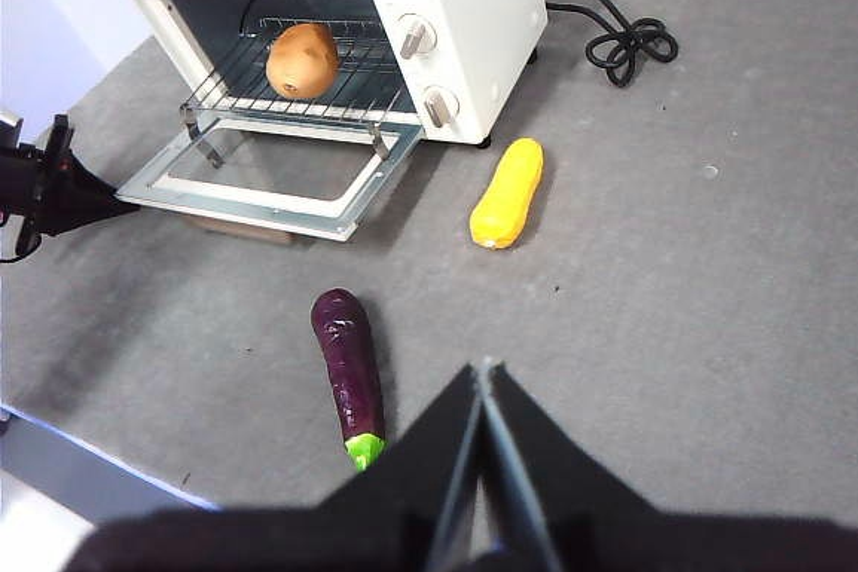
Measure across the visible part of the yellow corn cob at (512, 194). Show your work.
True size: about 4.0 cm
Edges: (490, 183), (530, 204)
Apparent size = sqrt((530 - 490)^2 + (204 - 183)^2) = 45 px
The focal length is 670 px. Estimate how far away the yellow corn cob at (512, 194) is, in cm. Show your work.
Distance from the camera = focal length * true size / apparent size = 670 * 4.0 / 45 = 59.6 cm
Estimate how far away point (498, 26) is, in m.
0.651
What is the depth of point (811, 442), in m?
0.445
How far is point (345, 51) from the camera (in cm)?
75.8
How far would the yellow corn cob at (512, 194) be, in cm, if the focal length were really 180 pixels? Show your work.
Distance from the camera = focal length * true size / apparent size = 180 * 4.0 / 45 = 16.0 cm
